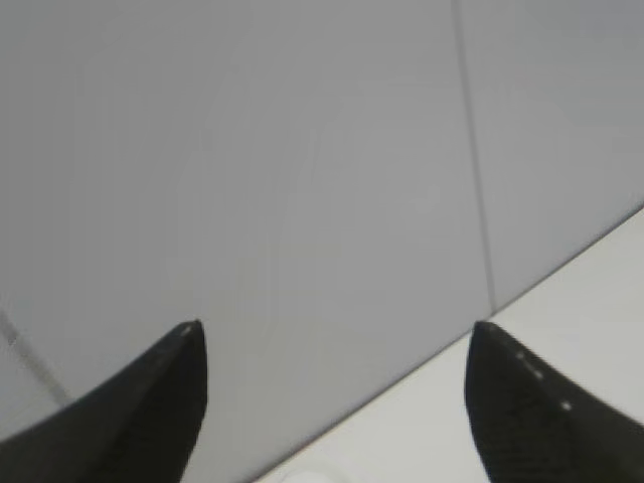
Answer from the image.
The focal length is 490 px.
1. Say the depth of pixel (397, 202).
Roughly 431 mm.
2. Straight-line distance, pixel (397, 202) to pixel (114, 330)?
Roughly 244 mm.
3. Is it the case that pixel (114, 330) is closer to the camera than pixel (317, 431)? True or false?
True.
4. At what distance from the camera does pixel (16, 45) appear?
Roughly 249 mm.
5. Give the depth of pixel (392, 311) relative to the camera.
Roughly 473 mm.
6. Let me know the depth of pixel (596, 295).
Roughly 555 mm.
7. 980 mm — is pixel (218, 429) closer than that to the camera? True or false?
True.
